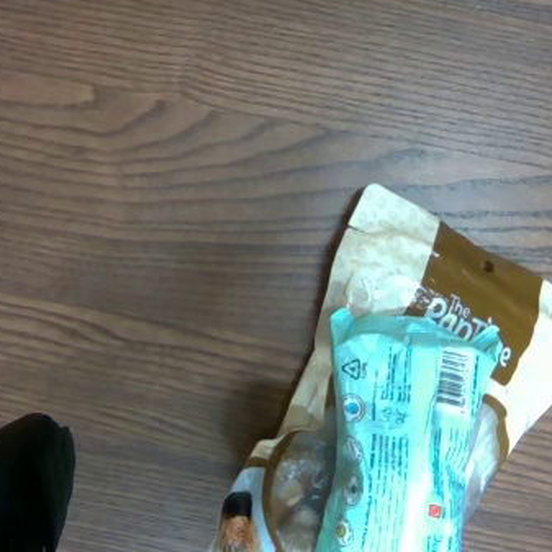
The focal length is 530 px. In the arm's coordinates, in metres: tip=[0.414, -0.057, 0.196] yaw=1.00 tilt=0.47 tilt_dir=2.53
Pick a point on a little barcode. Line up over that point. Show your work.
Little barcode: pixel (456, 357)
Spot straight below the gripper: (309, 324)
Error right in the image ~ 0.067 m
Error up in the image ~ -0.009 m
Image right, in the arm's axes = (cos(yaw), sin(yaw)) = (cos(1.00), sin(1.00)) = (0.540, 0.841)
Image up, in the arm's axes = (-sin(yaw), cos(yaw)) = (-0.841, 0.540)
Move = error right * image right + error up * image up = 0.067 * (0.540, 0.841) + (-0.009) * (-0.841, 0.540) = (0.044, 0.051) m
Target = tip + move = (0.414, -0.057) + (0.044, 0.051) = (0.458, -0.006) m
Distance to move = sqrt(0.044**2 + 0.051**2) = 0.067 m
Lined up before the move (within 0.02 m)? 0.067 >= 0.02, so no
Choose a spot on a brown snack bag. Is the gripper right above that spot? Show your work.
Brown snack bag: pixel (408, 271)
Spot straight below the gripper: (309, 324)
Error right in the image ~ 0.048 m
Error up in the image ~ 0.031 m
Image right, in the arm's axes = (cos(yaw), sin(yaw)) = (cos(1.00), sin(1.00)) = (0.540, 0.841)
Image up, in the arm's axes = (-sin(yaw), cos(yaw)) = (-0.841, 0.540)
Move = error right * image right + error up * image up = 0.048 * (0.540, 0.841) + 0.031 * (-0.841, 0.540) = (0.000, 0.057) m
Target = tip + move = (0.414, -0.057) + (0.000, 0.057) = (0.414, 0.000) m
Distance to move = sqrt(0.000**2 + 0.057**2) = 0.057 m
Lined up (within 0.02 m)? 0.057 >= 0.02, so no
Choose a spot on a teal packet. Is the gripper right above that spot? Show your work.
Teal packet: pixel (411, 372)
Spot straight below the gripper: (309, 324)
Error right in the image ~ 0.047 m
Error up in the image ~ -0.015 m
Image right, in the arm's axes = (cos(yaw), sin(yaw)) = (cos(1.00), sin(1.00)) = (0.540, 0.841)
Image up, in the arm's axes = (-sin(yaw), cos(yaw)) = (-0.841, 0.540)
Move = error right * image right + error up * image up = 0.047 * (0.540, 0.841) + (-0.015) * (-0.841, 0.540) = (0.038, 0.031) m
Target = tip + move = (0.414, -0.057) + (0.038, 0.031) = (0.452, -0.026) m
Distance to move = sqrt(0.038**2 + 0.031**2) = 0.049 m
Lined up (within 0.02 m)? 0.049 >= 0.02, so no
